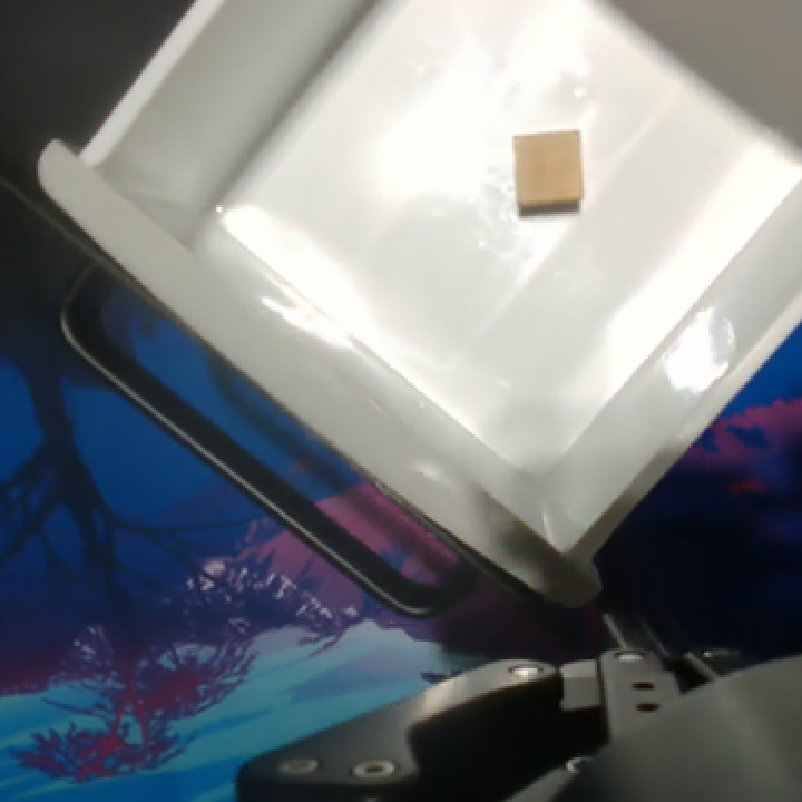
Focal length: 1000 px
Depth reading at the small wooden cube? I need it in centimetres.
29.5 centimeters.
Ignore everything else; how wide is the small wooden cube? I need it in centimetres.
2.0 centimeters.
